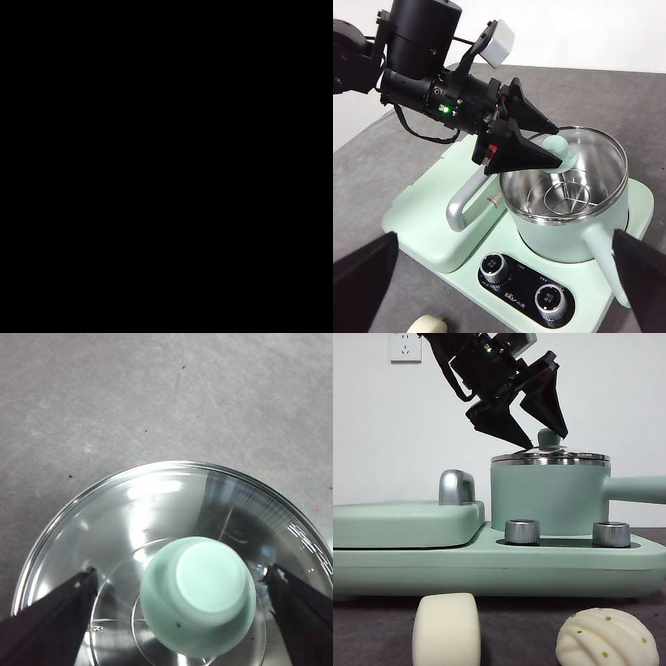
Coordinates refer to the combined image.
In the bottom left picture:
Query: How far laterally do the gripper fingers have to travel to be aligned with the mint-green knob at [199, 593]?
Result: right by 0.5 centimeters
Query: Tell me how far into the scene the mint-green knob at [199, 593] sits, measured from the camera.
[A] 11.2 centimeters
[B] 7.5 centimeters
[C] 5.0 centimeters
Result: [A] 11.2 centimeters
